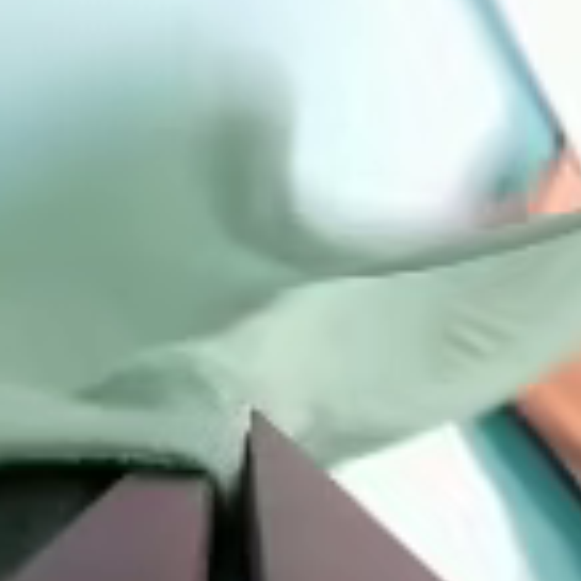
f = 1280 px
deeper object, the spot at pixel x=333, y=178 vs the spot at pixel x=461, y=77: The spot at pixel x=461, y=77.
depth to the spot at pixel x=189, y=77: 0.786 m.
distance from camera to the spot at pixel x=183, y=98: 0.774 m.
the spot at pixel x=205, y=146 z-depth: 0.768 m.
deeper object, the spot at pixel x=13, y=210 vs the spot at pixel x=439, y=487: The spot at pixel x=439, y=487.
